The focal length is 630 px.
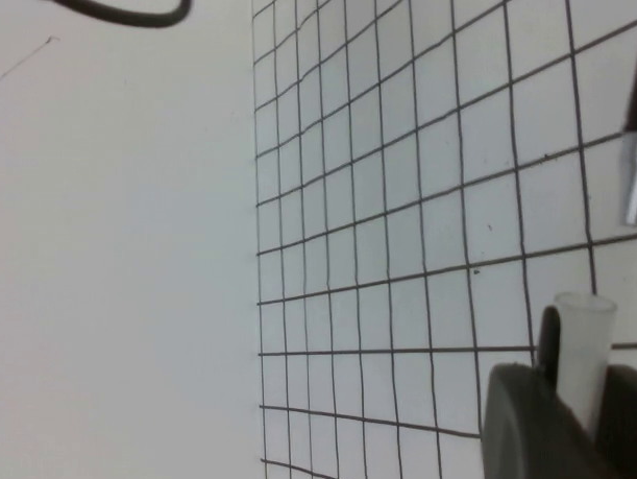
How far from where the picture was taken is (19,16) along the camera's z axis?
515mm

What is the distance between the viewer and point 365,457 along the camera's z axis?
1.453 feet

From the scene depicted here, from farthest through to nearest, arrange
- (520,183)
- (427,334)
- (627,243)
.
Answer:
1. (427,334)
2. (520,183)
3. (627,243)

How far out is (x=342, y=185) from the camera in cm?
49.6

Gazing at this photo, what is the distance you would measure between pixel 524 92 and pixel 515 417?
0.286 meters

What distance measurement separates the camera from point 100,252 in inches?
20.51

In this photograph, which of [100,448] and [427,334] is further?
[100,448]

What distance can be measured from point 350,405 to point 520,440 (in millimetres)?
392

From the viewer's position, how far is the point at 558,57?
32.6 centimetres

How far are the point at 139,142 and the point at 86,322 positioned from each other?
164mm

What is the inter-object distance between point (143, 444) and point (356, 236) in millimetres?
244

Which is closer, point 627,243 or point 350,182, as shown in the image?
point 627,243

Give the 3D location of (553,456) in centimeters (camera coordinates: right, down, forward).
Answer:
(2.9, 2.7, 7.8)

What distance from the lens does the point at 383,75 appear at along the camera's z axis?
1.505 feet

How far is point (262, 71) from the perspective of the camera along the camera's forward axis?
0.639 metres

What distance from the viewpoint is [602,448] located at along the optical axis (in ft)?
0.348

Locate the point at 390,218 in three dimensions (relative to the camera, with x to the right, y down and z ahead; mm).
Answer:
(50, -15, 439)
